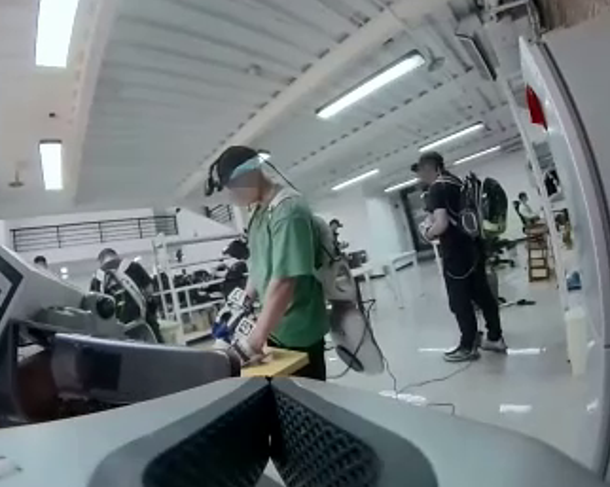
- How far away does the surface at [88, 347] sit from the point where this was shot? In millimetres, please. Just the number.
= 109
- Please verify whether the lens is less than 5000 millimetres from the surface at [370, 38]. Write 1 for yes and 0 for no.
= 1
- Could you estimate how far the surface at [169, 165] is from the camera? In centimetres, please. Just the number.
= 372.8
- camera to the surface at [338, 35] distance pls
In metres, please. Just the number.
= 2.196
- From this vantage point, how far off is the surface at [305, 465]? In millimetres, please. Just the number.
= 83
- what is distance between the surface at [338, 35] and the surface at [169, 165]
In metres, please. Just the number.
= 2.823
